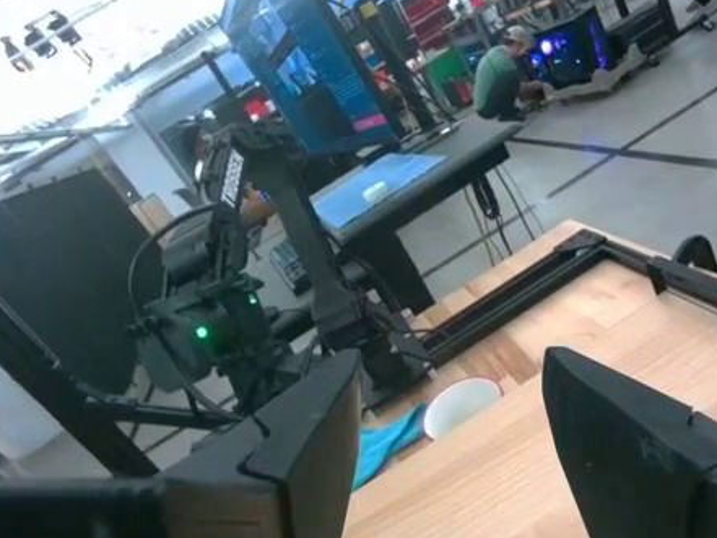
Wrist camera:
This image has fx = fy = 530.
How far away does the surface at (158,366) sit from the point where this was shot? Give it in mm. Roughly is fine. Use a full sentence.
In camera coordinates, the surface at (158,366) has a depth of 470 mm.
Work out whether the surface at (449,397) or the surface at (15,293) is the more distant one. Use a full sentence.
Between the surface at (449,397) and the surface at (15,293), the object deeper in the scene is the surface at (15,293).
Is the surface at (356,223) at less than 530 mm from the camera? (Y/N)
N
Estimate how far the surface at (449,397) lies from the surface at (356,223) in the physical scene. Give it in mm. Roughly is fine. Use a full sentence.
In the real scene, the surface at (356,223) and the surface at (449,397) are separated by 612 mm, point to point.
